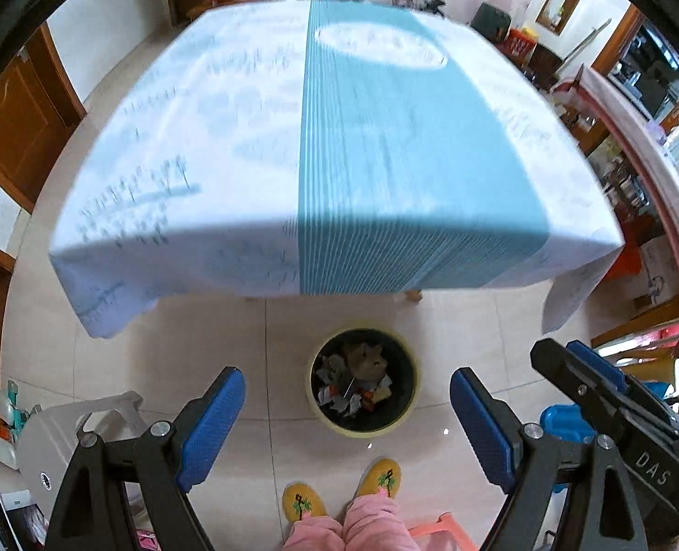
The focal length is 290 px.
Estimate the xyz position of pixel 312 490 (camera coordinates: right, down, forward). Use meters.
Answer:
(-0.075, 0.575, 0.602)

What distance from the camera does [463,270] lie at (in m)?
0.26

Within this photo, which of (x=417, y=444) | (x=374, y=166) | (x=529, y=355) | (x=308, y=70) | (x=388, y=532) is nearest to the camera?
(x=374, y=166)

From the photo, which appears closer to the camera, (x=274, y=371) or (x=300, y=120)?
(x=300, y=120)

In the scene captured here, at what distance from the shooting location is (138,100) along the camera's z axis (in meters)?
0.23

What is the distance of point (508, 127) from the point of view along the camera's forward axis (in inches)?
10.41

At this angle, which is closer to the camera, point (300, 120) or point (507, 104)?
point (300, 120)

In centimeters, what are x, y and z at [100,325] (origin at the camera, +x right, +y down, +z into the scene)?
(-28.0, 5.2, 24.2)

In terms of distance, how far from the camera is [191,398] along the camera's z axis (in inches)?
26.97

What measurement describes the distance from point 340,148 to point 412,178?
6.0 cm

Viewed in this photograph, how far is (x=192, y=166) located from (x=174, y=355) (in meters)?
0.73

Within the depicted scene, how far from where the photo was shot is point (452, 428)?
721mm

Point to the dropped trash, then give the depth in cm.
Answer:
(358, 384), 63.1 cm

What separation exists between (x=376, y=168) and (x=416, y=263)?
85mm

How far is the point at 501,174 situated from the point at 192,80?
0.35 m

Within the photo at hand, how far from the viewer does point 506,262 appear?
0.790 ft

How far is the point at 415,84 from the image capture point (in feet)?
0.88

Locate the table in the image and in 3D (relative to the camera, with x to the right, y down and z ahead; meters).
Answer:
(235,135), at (-0.087, -0.119, 0.207)

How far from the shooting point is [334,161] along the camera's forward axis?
0.668 ft
